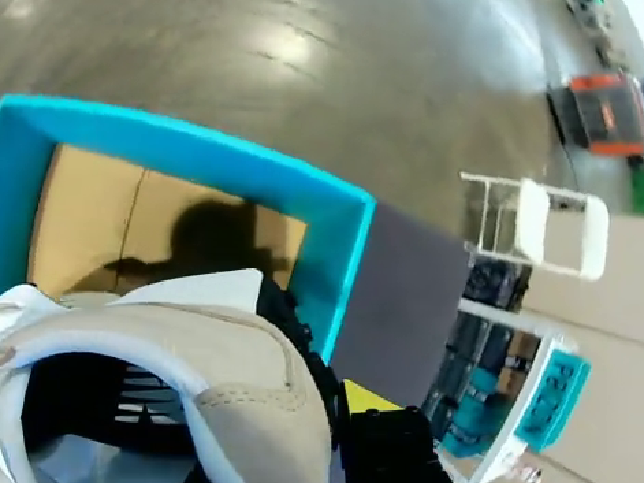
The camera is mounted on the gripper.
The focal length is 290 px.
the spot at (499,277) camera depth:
50.4 in
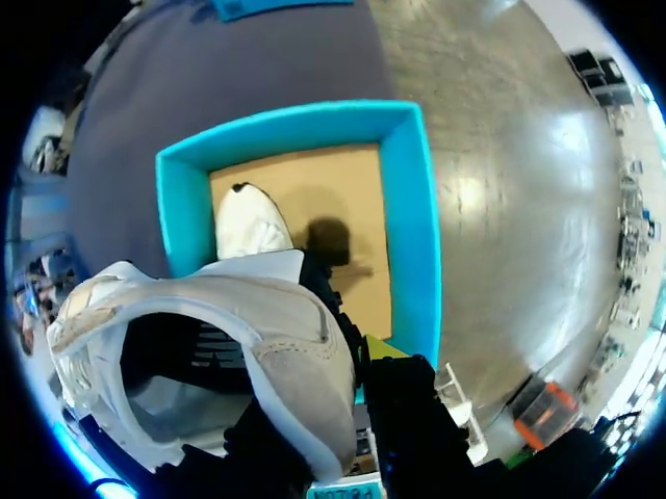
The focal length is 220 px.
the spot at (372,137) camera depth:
11.5 in
